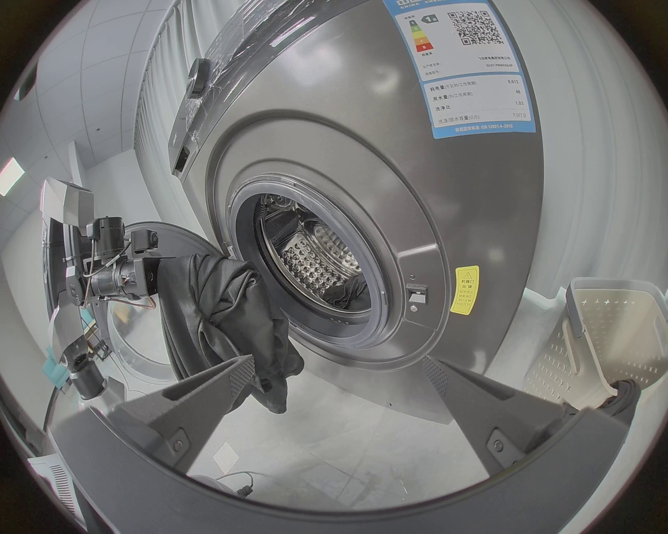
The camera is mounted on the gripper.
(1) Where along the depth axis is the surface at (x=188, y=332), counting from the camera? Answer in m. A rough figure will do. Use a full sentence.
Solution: Seen from the camera, the surface at (x=188, y=332) lies at a depth of 0.19 m.
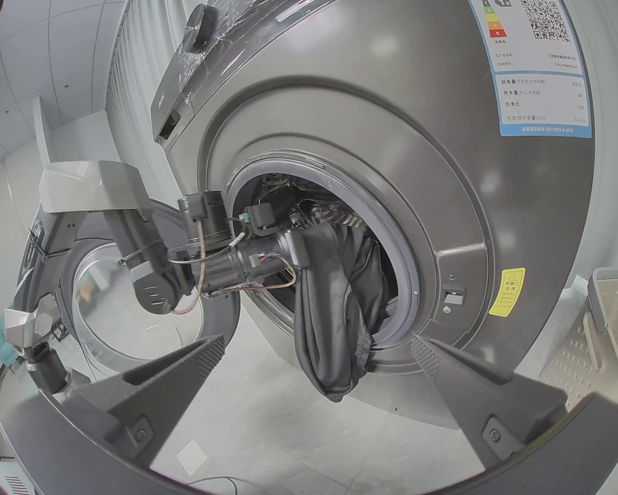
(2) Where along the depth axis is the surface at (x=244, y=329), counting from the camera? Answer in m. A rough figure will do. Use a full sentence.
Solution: Seen from the camera, the surface at (x=244, y=329) lies at a depth of 0.87 m.
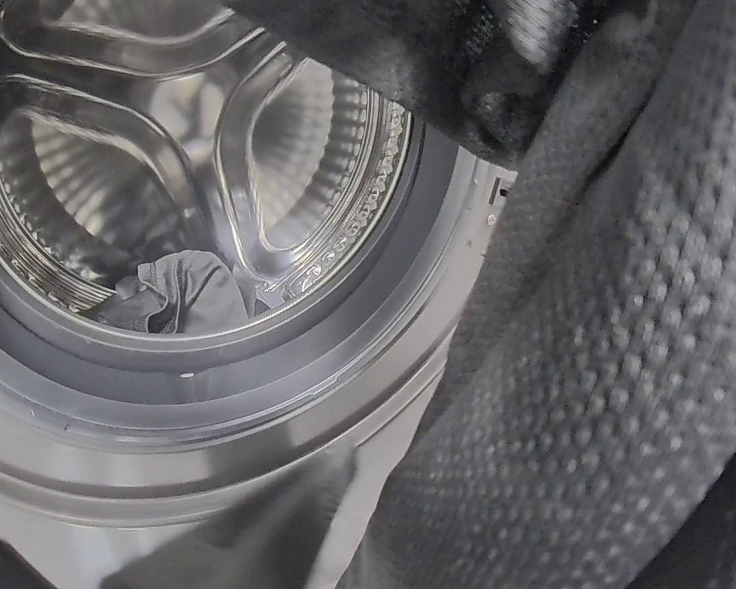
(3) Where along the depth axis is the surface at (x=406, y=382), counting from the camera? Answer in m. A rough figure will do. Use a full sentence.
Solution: Seen from the camera, the surface at (x=406, y=382) lies at a depth of 0.28 m.
